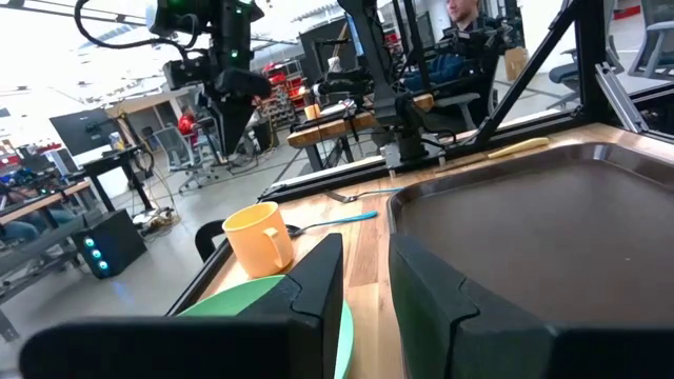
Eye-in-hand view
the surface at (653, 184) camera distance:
16.3 inches
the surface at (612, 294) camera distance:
11.5 inches
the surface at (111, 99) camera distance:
189.4 inches
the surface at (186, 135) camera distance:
205.1 inches
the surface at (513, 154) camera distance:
25.4 inches
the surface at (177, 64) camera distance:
16.7 inches
